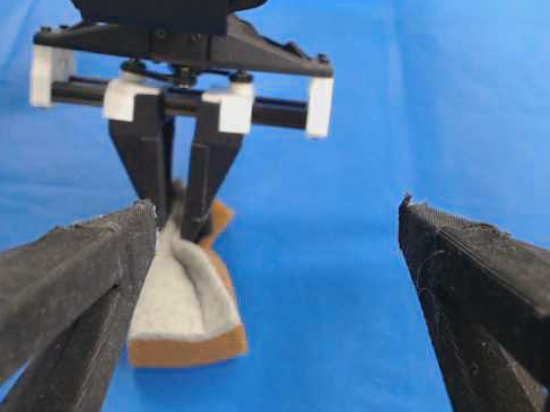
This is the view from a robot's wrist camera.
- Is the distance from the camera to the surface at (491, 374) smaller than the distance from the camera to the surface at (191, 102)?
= Yes.
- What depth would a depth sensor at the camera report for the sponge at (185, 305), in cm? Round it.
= 35
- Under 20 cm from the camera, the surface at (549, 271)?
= Yes.
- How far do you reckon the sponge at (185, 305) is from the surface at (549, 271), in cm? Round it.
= 26
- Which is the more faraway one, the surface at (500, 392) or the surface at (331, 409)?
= surface at (331, 409)
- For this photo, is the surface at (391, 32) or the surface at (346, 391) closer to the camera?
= surface at (346, 391)
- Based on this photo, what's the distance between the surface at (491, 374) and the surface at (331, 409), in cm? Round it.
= 23
